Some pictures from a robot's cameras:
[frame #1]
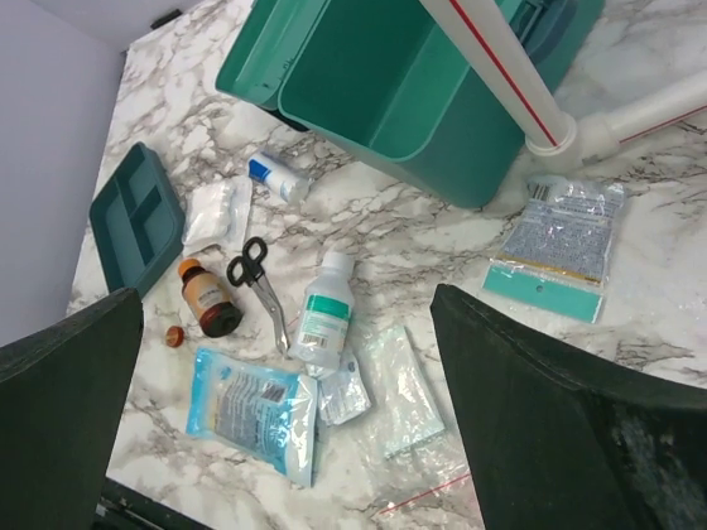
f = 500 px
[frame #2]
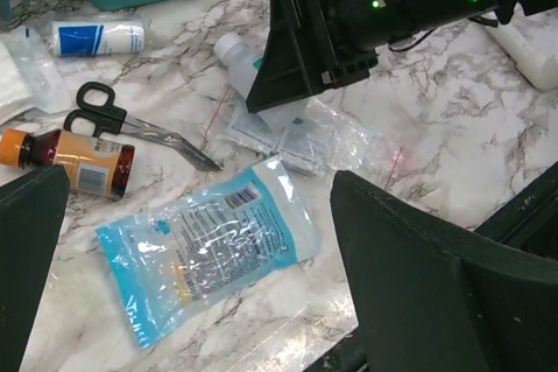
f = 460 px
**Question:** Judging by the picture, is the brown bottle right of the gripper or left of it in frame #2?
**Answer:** Left

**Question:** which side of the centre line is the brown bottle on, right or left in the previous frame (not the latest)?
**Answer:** Left

